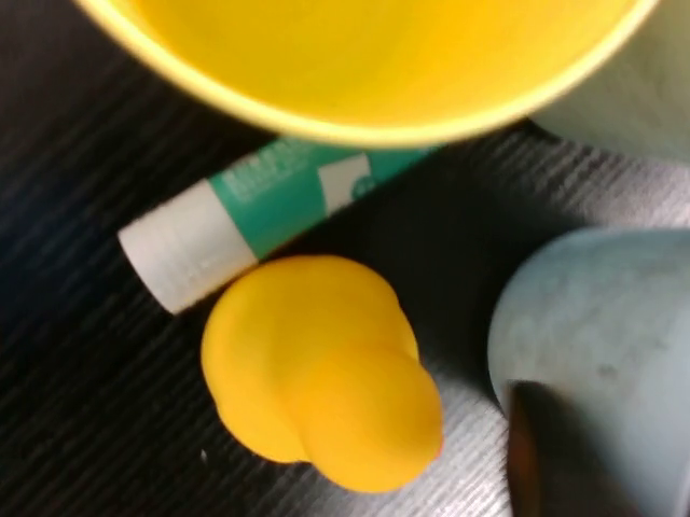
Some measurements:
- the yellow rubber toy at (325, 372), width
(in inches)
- 1.7 inches
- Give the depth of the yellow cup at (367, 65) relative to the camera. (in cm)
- 13.9 centimetres
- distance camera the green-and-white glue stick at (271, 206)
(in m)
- 0.129 metres
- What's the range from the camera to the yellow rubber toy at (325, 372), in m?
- 0.120 metres
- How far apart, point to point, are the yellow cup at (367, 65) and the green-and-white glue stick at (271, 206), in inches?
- 1.5 inches
